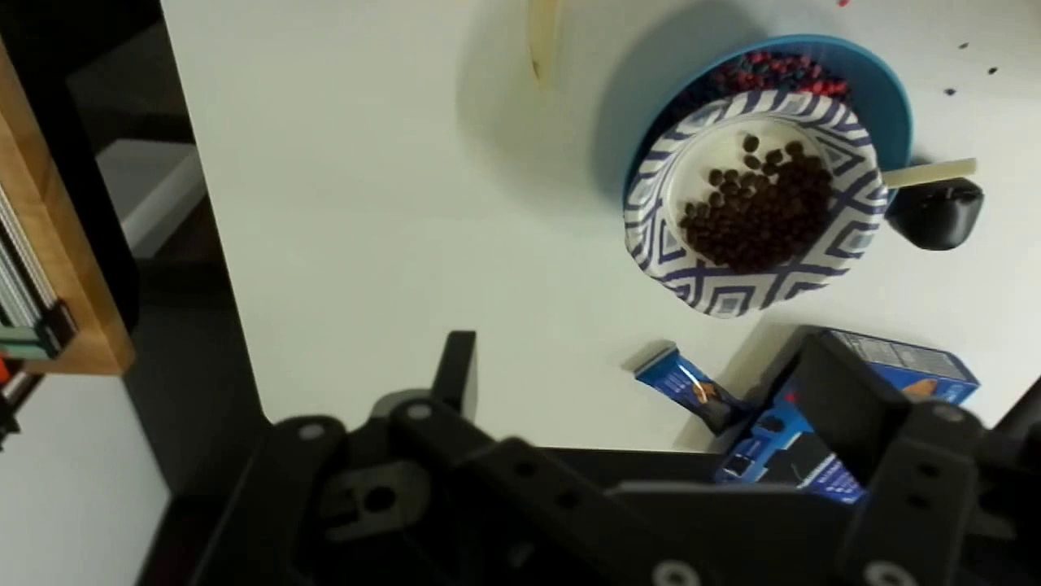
How wide is the bowl near (782, 116) from the gripper's point of view? A rough figure will do.
=> 16 cm
Let me know the depth of the bowl near (782, 116). A rough figure will do.
=> 38 cm
